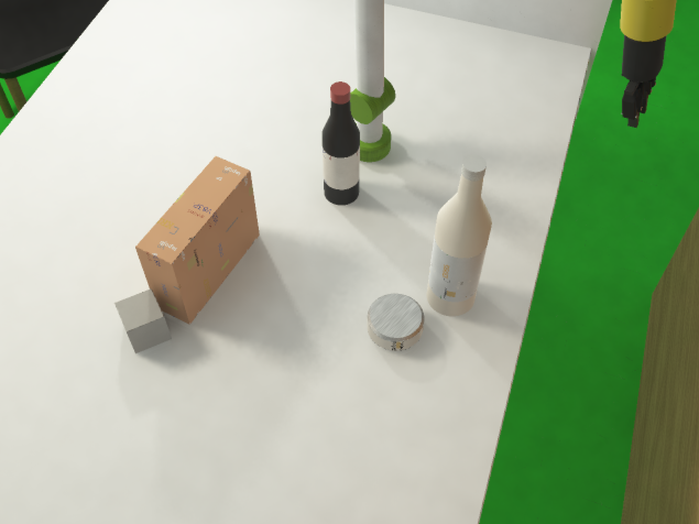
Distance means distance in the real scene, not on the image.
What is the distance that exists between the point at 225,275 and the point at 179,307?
0.102m

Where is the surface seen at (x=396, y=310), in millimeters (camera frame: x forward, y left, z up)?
(1223, -71, -73)

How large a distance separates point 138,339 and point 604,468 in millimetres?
1197

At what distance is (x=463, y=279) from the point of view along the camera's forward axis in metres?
1.178

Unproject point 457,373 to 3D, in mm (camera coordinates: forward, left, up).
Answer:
(1199, -158, -164)

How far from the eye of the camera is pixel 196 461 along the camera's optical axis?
3.676 feet

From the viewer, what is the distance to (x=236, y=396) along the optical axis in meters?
1.178

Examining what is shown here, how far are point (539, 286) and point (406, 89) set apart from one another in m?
0.851

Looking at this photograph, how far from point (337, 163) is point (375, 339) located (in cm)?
29.2

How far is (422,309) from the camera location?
1227 millimetres

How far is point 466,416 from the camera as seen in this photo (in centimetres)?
115.9

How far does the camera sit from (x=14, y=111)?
8.473ft

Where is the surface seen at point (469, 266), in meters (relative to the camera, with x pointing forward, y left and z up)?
(1.156, -0.169, -0.007)

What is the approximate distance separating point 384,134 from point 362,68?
16.5 cm

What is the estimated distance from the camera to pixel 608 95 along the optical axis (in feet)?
8.660

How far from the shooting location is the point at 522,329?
1.244 meters

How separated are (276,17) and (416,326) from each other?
2.616 ft

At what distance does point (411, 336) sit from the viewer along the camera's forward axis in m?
1.199
